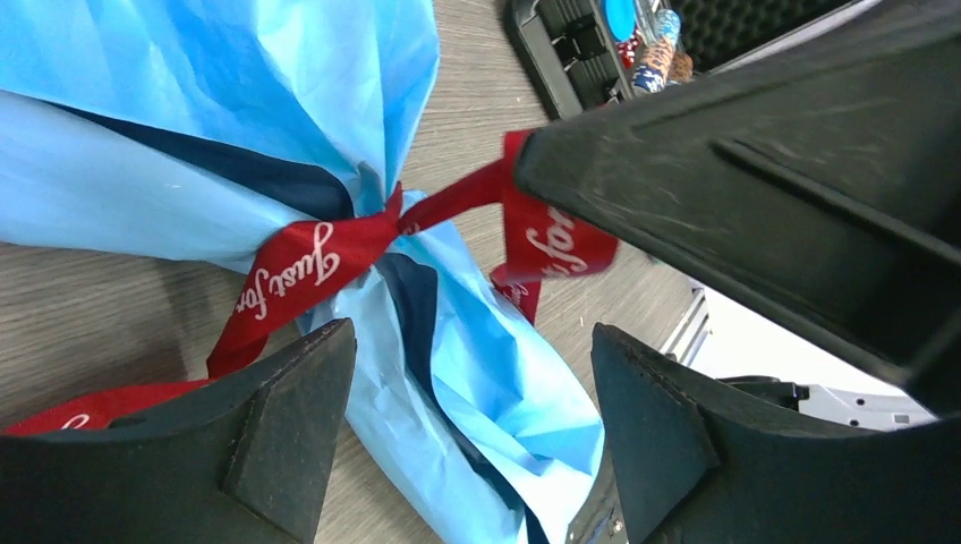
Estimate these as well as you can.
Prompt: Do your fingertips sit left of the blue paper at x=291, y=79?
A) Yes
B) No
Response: B

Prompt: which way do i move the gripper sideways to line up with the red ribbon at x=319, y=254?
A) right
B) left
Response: B

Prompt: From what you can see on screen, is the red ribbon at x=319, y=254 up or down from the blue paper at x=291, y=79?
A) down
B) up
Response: A

